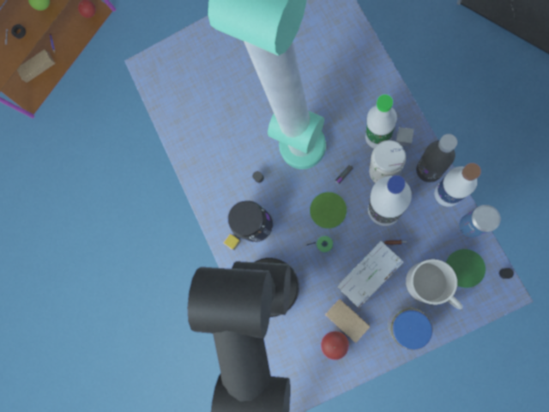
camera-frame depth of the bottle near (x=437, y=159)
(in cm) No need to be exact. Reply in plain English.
In camera coordinates, the bottle near (x=437, y=159) has a depth of 99 centimeters.
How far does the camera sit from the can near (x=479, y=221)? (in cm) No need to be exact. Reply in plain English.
The camera sees the can near (x=479, y=221) at a depth of 99 centimeters.
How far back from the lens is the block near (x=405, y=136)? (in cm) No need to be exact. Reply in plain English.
In camera coordinates, the block near (x=405, y=136) has a depth of 114 centimeters.
